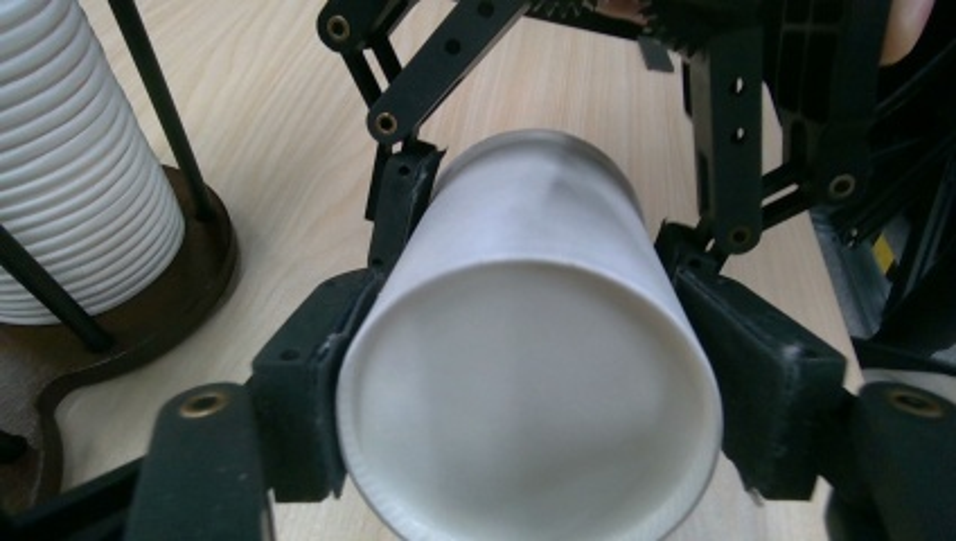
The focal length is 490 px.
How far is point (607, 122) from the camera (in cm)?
31.0
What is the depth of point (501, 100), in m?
0.310
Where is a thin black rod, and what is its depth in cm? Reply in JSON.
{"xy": [134, 28], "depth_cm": 14.4}
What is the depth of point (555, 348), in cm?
6.7
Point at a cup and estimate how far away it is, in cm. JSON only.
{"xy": [528, 400], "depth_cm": 6.9}
